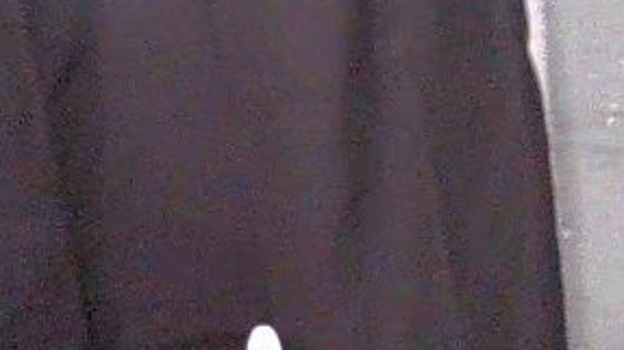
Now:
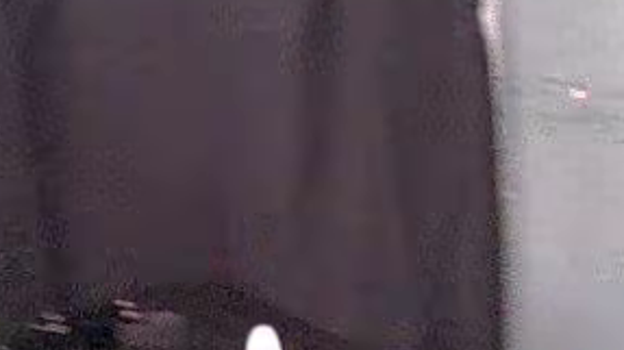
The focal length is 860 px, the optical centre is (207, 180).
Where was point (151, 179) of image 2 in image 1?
[187, 226]
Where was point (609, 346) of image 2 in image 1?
out of view
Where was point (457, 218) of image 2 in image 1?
[509, 258]
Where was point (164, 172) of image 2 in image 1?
[200, 219]
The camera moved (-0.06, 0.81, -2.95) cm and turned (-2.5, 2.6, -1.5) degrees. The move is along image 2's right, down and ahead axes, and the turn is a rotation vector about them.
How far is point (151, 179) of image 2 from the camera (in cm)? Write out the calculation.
In image 1: (187, 226)
Lens distortion: small
Without the rotation = (187, 226) rotated by (2.5, -2.6, 1.5) degrees = (147, 187)
Parallax in y = 187 - 179 = 8 px, too small to triangulate
Depth ≈ 87.7 cm
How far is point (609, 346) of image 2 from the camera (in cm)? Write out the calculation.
In image 1: out of view, so can't triangulate
Depth ≈ 84.3 cm
